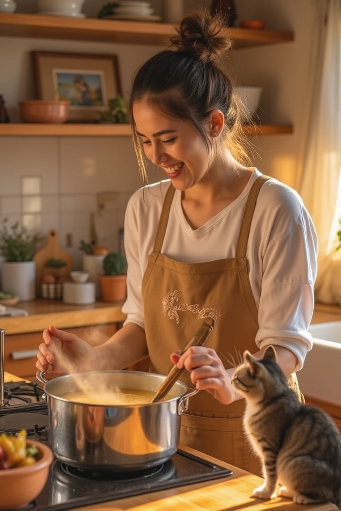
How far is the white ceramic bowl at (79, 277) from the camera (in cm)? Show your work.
Edge pixels: (69, 276), (89, 276)
True size ≈ 8.5 cm
Size in the image = 89 − 69 = 20 px
Focal length ≈ 800 px
Depth = focal length × true size / size in the image = 800 × 8.5 / 20 = 340.0 cm
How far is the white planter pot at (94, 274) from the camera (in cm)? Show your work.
Edge pixels: (100, 255), (96, 297)
True size ≈ 19.7 cm
Size in the image = √((100 − 96)² + (297 − 255)²) = 42 px
Depth = focal length × true size / size in the image = 800 × 19.7 / 42 = 375.2 cm
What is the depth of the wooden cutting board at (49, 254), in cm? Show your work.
Edge pixels: (52, 229), (37, 296)
True size ≈ 31.7 cm
Size in the image = √((52 − 37)² + (296 − 229)²) = 69 px
Depth = focal length × true size / size in the image = 800 × 31.7 / 69 = 367.5 cm
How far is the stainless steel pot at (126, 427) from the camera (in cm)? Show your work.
Edge pixels: (44, 392), (196, 392)
True size ≈ 24.4 cm
Size in the image = 196 − 44 = 152 px
Depth = focal length × true size / size in the image = 800 × 24.4 / 152 = 128.4 cm
